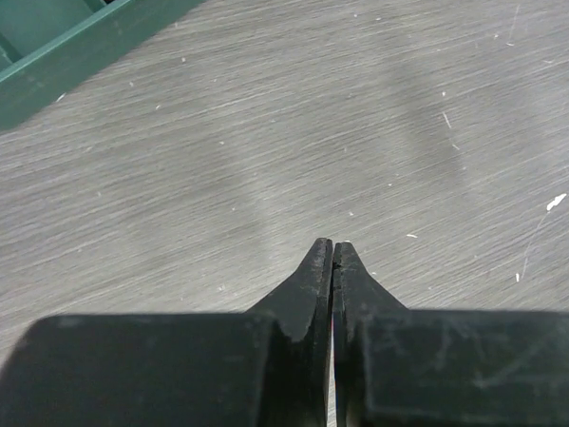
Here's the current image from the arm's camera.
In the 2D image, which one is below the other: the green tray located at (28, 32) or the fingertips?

The fingertips

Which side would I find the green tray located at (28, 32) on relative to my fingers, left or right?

Left

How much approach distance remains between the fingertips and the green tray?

~190 mm

